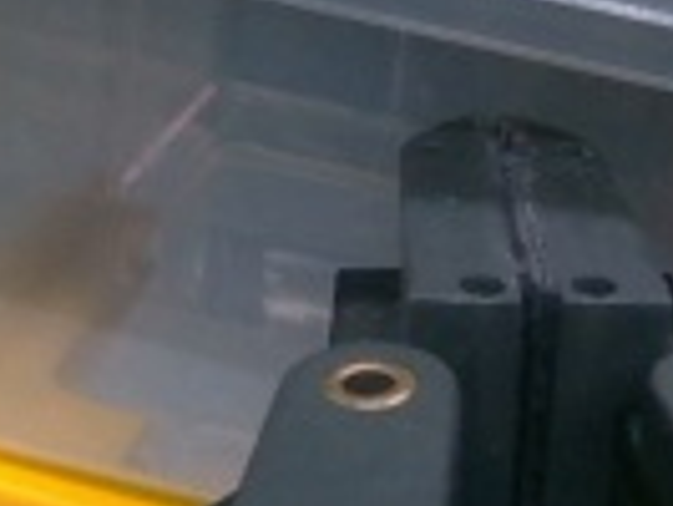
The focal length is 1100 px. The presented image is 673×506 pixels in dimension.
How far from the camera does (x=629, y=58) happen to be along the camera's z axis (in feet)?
0.287

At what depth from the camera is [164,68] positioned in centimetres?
9.9

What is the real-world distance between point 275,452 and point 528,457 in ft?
0.093

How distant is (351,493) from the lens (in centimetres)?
6.6

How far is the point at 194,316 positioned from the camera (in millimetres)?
109

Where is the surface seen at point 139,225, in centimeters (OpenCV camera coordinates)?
(-1.8, -0.3, 10.3)

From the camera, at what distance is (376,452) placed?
6.9cm

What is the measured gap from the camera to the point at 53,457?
0.411 feet

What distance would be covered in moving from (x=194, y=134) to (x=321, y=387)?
0.103ft

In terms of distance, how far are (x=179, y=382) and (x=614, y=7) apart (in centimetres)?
5.7

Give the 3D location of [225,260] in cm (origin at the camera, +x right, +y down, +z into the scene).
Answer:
(-1.0, 0.1, 10.5)

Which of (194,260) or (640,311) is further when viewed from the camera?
(194,260)

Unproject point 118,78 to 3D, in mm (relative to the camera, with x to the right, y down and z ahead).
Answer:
(-22, -18, 112)

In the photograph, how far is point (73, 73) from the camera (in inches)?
4.49

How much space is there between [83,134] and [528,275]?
0.170 ft

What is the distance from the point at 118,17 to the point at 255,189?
2.5 centimetres

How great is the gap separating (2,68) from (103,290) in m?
0.025

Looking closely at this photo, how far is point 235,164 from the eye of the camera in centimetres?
9.9

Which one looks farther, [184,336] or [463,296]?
[184,336]

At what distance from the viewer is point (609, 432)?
3.35 inches
